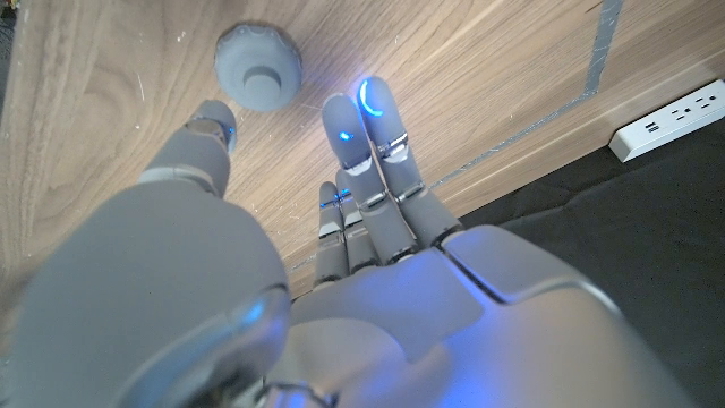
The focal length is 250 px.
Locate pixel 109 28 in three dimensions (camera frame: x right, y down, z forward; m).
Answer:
(-0.147, -0.099, 0.151)

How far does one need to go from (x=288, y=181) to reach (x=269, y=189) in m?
0.027

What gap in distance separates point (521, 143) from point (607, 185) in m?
0.261

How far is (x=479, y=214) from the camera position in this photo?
648 mm

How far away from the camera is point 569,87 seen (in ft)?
1.056

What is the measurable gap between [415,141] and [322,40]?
0.177m

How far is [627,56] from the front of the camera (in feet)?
0.990

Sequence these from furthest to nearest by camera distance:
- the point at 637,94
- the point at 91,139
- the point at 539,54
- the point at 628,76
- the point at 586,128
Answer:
the point at 586,128 > the point at 637,94 > the point at 628,76 > the point at 539,54 > the point at 91,139

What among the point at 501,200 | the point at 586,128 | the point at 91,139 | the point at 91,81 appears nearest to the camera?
the point at 91,81

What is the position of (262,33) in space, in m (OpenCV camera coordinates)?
(-0.062, -0.106, 0.165)

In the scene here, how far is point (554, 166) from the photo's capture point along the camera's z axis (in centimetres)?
54.5

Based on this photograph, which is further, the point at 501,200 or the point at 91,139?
the point at 501,200

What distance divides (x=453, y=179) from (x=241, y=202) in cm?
35.7

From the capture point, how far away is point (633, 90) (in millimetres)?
372

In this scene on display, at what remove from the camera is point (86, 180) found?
0.241m

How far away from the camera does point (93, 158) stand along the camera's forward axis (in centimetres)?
22.2

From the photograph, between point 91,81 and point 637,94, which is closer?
point 91,81

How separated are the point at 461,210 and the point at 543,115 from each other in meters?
0.293

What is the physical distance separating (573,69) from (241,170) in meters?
0.399

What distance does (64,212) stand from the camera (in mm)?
269

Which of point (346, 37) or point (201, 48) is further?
point (346, 37)

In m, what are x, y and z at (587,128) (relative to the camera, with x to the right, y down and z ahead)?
(0.396, -0.128, 0.435)

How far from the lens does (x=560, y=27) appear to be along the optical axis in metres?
0.239
